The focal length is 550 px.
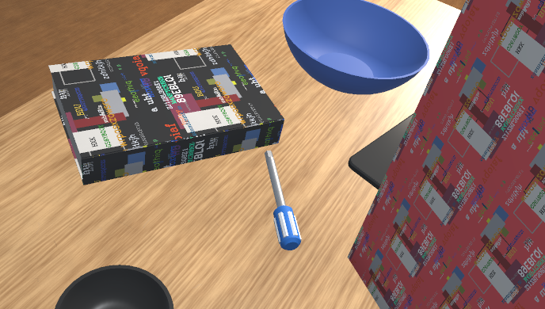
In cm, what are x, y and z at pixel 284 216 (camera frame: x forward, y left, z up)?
(49.4, -1.1, -5.6)

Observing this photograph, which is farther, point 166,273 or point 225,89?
point 225,89

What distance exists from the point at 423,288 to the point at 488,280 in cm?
6.8

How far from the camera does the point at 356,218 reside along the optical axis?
0.534 meters

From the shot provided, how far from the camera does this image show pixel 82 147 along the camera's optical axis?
48.8 centimetres

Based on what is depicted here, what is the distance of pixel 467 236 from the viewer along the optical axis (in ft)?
1.167

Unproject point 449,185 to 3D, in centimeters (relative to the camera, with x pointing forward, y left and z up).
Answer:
(36.2, -11.7, -2.1)

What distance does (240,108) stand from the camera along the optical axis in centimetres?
56.7

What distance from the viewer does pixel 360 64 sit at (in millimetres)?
727

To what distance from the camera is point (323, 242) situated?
19.87 inches

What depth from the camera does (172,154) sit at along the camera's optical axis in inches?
20.75

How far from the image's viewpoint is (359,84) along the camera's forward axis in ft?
2.028

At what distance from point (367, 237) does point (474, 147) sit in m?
0.152

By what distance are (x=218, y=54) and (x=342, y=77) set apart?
0.144 m

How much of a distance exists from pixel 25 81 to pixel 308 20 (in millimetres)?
1364

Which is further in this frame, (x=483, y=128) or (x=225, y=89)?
(x=225, y=89)

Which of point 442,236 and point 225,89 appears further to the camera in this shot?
point 225,89
